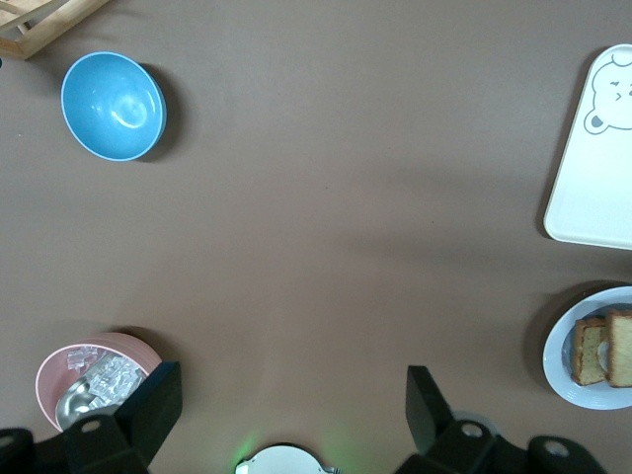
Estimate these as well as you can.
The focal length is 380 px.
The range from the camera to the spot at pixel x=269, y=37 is 0.511 meters.
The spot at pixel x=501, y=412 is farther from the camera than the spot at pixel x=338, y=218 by 0.090 meters.
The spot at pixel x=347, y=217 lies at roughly 0.579 meters from the camera.
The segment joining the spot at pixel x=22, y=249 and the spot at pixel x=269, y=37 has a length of 0.516 meters.
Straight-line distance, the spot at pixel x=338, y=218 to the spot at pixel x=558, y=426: 0.545 meters.
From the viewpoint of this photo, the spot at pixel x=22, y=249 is 0.616 meters away.
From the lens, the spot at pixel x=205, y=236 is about 0.597 meters away.
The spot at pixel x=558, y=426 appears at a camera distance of 0.674 meters.
